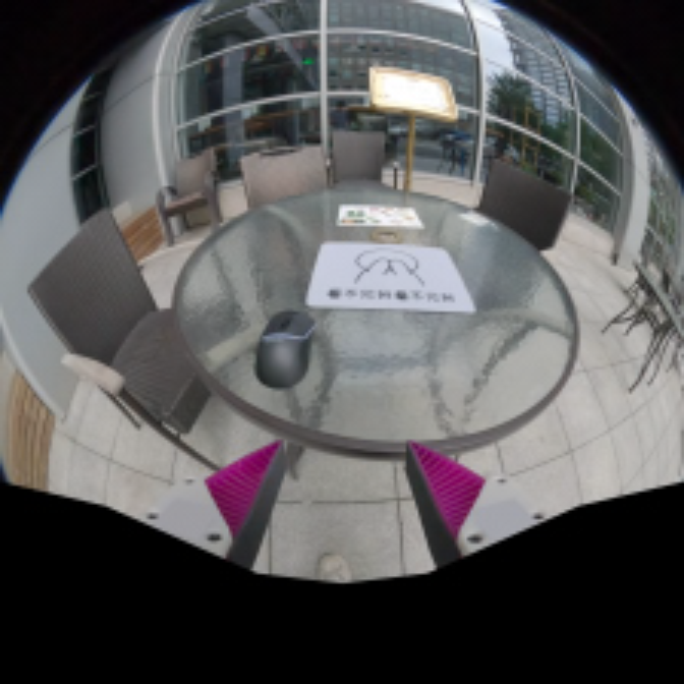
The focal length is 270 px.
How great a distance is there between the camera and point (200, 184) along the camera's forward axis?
2320mm

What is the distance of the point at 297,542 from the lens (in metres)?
0.734

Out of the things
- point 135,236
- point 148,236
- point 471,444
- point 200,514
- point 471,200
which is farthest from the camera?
point 471,200

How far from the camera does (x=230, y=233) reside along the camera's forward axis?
63.1cm

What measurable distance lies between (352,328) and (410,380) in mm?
112

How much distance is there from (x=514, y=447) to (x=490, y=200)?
1291mm

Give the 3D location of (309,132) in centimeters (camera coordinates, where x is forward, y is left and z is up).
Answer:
(243.8, 39.0, 248.1)

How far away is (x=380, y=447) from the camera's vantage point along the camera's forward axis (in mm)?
251

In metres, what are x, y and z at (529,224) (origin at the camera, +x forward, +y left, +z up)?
(1.012, -0.958, 0.597)

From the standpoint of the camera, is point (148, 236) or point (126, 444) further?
point (148, 236)

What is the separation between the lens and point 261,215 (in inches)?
27.86

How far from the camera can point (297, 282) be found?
0.452m

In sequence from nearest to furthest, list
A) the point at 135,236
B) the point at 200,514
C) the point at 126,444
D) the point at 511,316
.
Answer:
the point at 200,514 → the point at 511,316 → the point at 126,444 → the point at 135,236

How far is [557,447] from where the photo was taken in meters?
0.911

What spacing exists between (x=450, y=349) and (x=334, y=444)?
200 millimetres

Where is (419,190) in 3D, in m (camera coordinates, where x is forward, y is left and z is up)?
(2.829, -0.953, 1.855)

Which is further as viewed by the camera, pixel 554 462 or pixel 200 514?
pixel 554 462

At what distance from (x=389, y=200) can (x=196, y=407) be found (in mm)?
933

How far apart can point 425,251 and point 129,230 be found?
296.9cm

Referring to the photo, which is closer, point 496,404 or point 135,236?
point 496,404

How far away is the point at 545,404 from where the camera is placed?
271 mm

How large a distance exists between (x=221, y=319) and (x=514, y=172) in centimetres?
153.1

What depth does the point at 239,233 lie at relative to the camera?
2.039 feet
